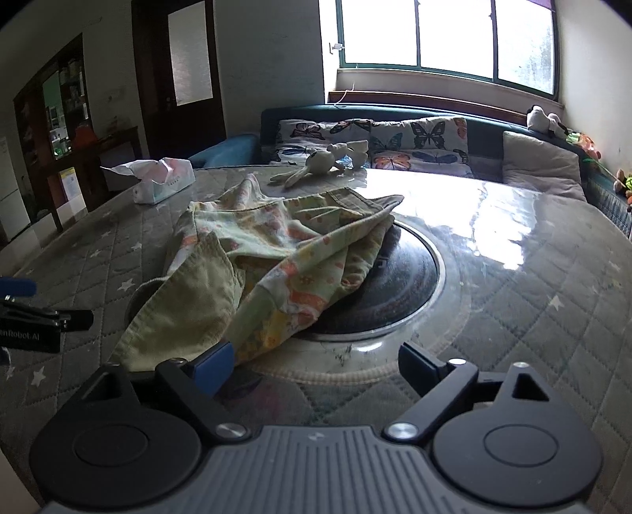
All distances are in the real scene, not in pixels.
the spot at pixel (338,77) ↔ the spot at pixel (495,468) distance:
104.3 in.
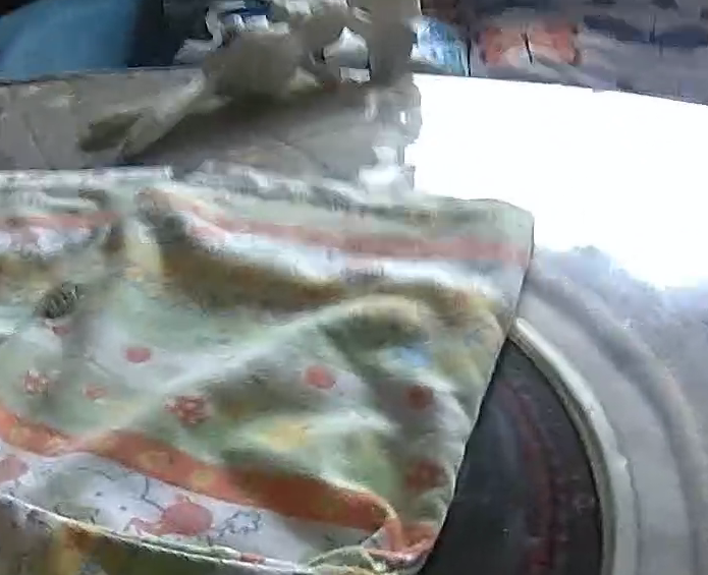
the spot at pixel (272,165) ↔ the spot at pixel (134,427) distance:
7.6 in.
